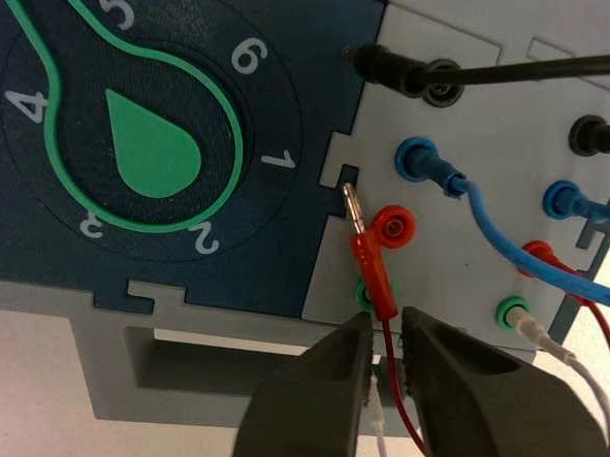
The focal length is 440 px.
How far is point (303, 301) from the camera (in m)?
0.144
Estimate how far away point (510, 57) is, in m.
0.130
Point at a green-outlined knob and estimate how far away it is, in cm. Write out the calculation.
Location: (150, 143)
Endpoints: (43, 128), (217, 83)
Apparent size = √((217 − 43)² + (128 − 83)²) = 180 px
True size ≈ 3.7 cm
Depth = focal length × true size ÷ apparent size = 440 × 3.7 ÷ 180 = 9.0 cm
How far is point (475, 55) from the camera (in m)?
0.128
